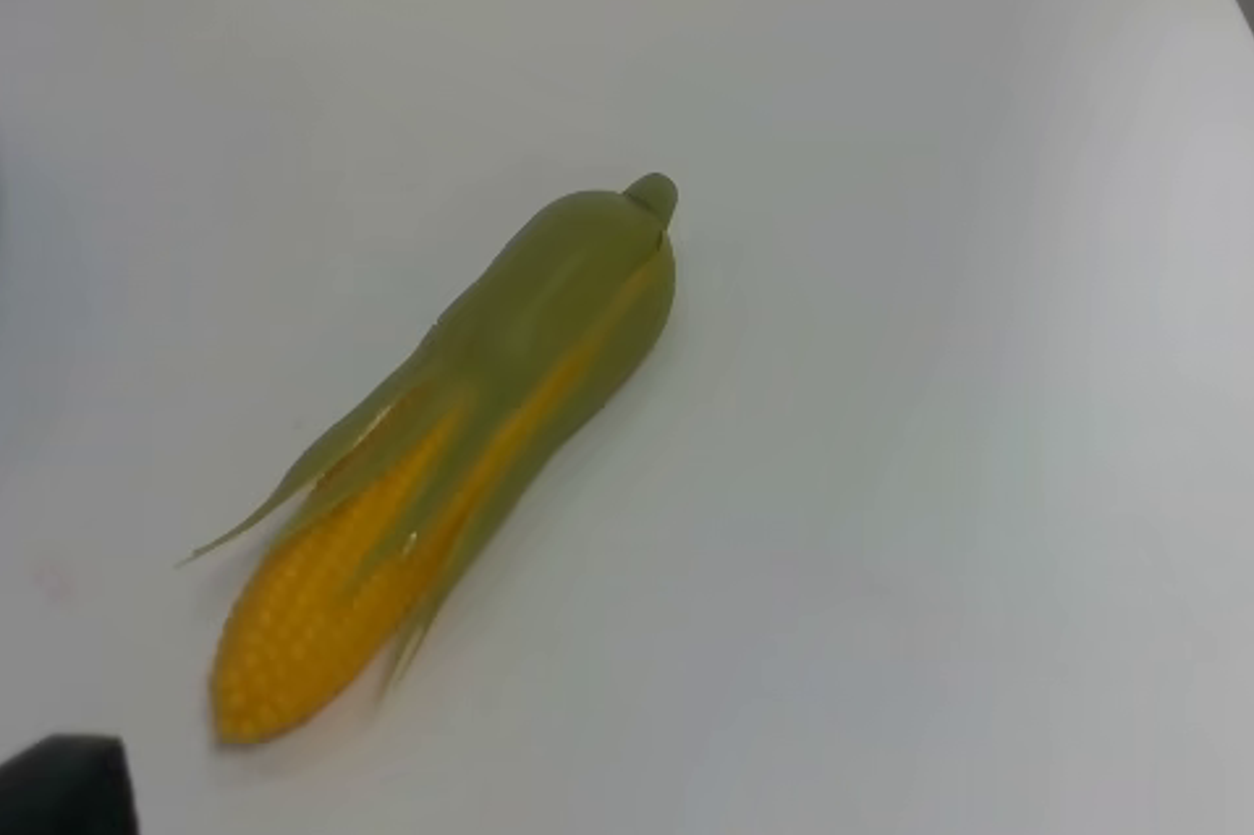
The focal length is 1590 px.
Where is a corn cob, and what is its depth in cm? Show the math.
Pixel: (446, 459)
Edges: (210, 700), (669, 244)
Apparent size = sqrt((669 - 210)^2 + (700 - 244)^2) = 647 px
True size: about 17.2 cm
Depth = focal length * true size / apparent size = 1590 * 17.2 / 647 = 42.3 cm
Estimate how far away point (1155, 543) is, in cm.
42.0
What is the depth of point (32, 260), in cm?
51.8
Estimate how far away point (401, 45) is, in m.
0.57
